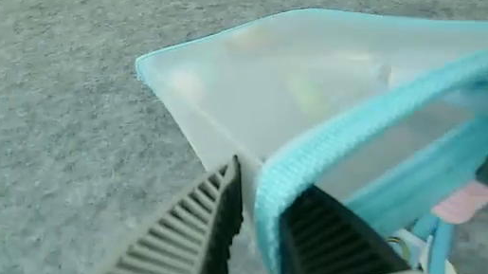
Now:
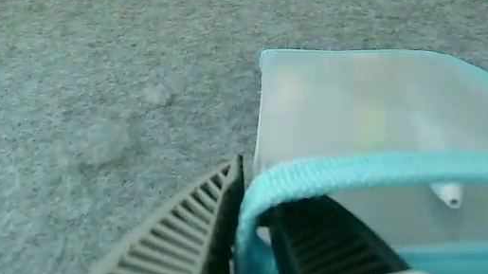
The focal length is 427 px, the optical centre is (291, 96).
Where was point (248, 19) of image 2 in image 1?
[63, 36]
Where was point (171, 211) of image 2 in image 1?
on the gripper
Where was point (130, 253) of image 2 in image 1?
on the gripper
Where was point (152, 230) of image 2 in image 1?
on the gripper
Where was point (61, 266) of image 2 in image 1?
out of view
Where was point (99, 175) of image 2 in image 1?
out of view
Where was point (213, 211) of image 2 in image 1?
on the gripper
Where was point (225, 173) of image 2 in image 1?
on the gripper
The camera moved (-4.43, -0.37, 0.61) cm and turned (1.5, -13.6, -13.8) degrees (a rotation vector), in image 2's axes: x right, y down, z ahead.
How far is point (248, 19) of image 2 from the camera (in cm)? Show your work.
Match in image 1: (63, 36)
Lens distortion: small
Corrected for the turn = (63, 36) rotated by (-1.5, 13.6, 13.8) degrees = (197, 15)
Disparity in x = 197 − 248 = -51 px
Pixels from centre = 197 − 291 = -94 px
Depth = (focal length × move right − pixels from centre × move ahead) ÷ disparity = (427 × (-4.43) − (-94) × 0.61) ÷ (-51) = (-1891.61 − (-57.34)) ÷ (-51) = -1834.27 ÷ (-51) = 36.0 cm
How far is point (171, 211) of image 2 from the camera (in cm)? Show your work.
Match in image 1: it moves with the camera, so can't triangulate
Depth ≈ 10.2 cm
